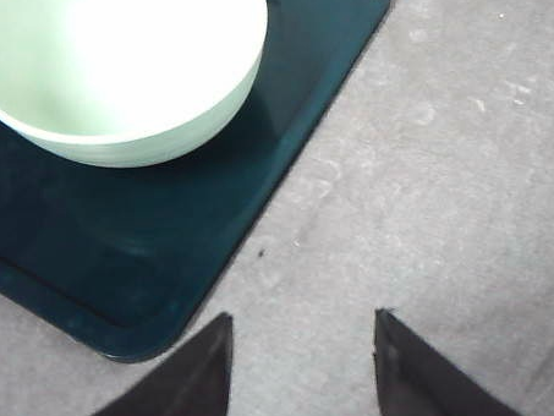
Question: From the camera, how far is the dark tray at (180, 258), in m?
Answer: 0.257 m

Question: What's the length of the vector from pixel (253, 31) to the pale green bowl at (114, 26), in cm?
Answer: 9.2 cm

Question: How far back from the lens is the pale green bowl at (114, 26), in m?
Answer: 0.296 m

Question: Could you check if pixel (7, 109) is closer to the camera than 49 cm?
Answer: yes

